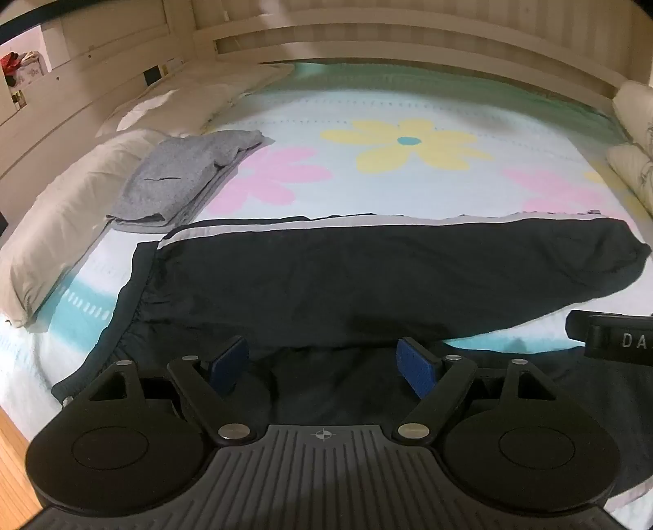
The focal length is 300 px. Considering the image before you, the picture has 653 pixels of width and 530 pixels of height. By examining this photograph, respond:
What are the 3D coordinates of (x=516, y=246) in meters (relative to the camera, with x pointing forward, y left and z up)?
(0.339, -0.251, 0.035)

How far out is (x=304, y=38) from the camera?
905mm

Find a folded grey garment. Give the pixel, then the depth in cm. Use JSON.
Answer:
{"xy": [183, 179], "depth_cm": 47.2}

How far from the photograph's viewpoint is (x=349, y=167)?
1.669 feet

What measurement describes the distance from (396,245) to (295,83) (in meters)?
0.826

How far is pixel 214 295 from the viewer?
12.89 inches

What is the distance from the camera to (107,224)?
0.473 m

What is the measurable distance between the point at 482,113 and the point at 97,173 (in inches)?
36.94

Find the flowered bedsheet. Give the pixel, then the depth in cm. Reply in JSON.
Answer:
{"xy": [408, 142], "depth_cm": 55.9}

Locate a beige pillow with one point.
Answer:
(61, 228)

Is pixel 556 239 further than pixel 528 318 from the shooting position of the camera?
Yes

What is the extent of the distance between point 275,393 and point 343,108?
2.288ft

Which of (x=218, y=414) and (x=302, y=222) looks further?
(x=302, y=222)

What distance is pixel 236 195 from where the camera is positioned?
483mm

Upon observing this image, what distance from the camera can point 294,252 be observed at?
0.358 metres

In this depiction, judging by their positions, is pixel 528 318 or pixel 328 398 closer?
pixel 328 398

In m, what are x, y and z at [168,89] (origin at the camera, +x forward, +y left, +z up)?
(0.771, 0.516, 0.606)

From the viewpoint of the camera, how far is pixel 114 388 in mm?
75

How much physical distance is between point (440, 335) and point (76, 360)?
442 millimetres

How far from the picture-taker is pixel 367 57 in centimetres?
91.1
